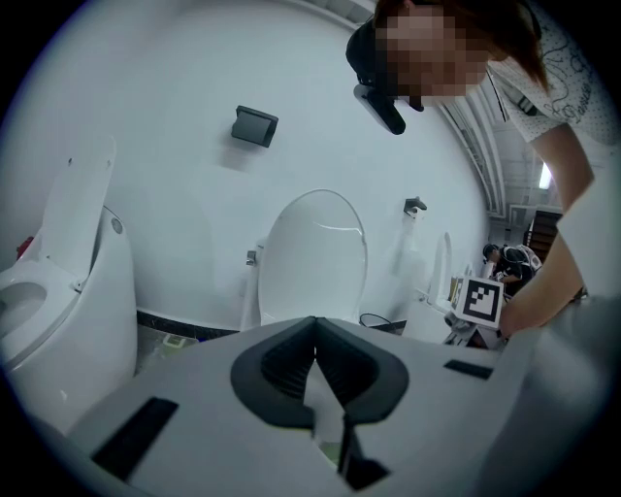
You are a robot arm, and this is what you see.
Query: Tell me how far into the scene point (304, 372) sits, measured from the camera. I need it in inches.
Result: Point (304, 372) sits about 3 in away.
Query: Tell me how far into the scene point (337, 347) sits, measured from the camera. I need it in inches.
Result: Point (337, 347) sits about 3 in away.
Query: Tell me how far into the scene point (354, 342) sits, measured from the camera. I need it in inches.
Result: Point (354, 342) sits about 3 in away.
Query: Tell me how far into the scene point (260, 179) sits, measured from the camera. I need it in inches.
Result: Point (260, 179) sits about 23 in away.
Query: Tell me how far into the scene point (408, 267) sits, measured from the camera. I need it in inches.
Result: Point (408, 267) sits about 43 in away.
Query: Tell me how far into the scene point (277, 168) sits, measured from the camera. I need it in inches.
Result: Point (277, 168) sits about 24 in away.
